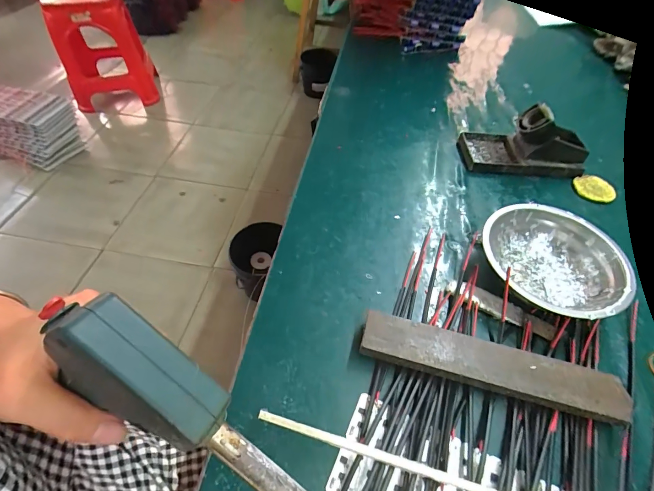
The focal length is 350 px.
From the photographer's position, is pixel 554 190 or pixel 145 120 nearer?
pixel 554 190

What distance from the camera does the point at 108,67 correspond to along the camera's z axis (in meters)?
2.033

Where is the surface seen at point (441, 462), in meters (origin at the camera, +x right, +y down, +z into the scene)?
(0.080, 0.153, 0.243)

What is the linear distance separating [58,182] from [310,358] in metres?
1.451

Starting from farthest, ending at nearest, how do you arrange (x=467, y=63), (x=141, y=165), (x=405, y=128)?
1. (x=141, y=165)
2. (x=467, y=63)
3. (x=405, y=128)

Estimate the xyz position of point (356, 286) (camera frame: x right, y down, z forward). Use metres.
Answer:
(0.028, 0.040, 0.332)

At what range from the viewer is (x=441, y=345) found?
27.7cm

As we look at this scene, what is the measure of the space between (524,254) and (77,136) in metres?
1.546

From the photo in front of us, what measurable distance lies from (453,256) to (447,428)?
0.169 m

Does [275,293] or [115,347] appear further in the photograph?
[275,293]

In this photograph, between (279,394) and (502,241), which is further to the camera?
(502,241)

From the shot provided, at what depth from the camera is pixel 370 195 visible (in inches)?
16.24

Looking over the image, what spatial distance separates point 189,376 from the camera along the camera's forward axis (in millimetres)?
164

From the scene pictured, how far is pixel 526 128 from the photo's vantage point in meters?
0.427

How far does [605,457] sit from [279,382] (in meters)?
0.245

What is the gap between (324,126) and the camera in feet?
1.681

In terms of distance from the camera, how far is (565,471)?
0.245 metres

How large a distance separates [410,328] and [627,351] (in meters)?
0.196

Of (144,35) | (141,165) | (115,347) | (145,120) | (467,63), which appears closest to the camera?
(115,347)

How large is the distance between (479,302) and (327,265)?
0.146 m

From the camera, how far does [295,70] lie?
172.4 centimetres

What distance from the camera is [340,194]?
0.407m

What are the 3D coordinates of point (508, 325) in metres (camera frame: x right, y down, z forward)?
(0.163, 0.072, 0.311)
